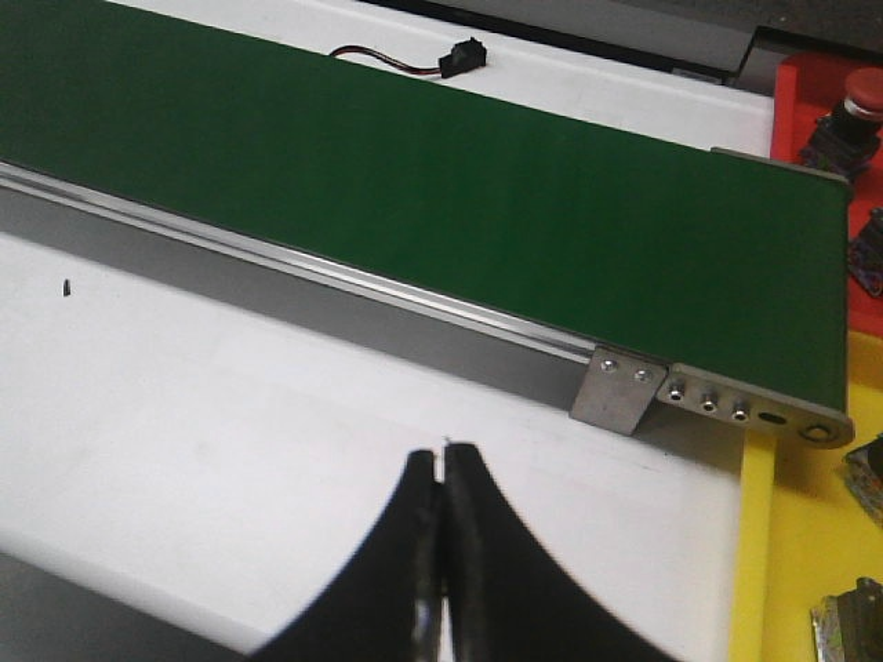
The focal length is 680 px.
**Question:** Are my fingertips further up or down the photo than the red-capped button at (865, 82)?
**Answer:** down

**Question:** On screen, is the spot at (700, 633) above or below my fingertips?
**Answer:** below

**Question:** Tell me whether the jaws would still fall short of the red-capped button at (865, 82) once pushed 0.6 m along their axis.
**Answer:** no

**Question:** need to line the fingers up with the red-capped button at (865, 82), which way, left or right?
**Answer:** right

